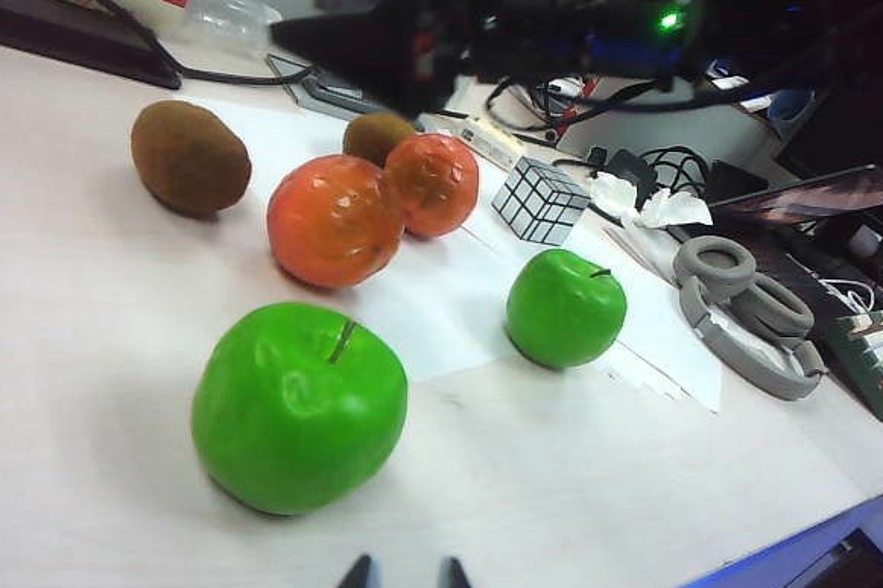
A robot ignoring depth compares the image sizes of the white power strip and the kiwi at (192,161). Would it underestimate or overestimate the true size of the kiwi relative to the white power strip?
Overestimate
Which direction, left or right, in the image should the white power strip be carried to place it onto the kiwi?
Left
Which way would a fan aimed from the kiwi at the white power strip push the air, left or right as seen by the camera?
Right
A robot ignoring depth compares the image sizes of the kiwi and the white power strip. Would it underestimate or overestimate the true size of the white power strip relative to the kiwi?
Underestimate
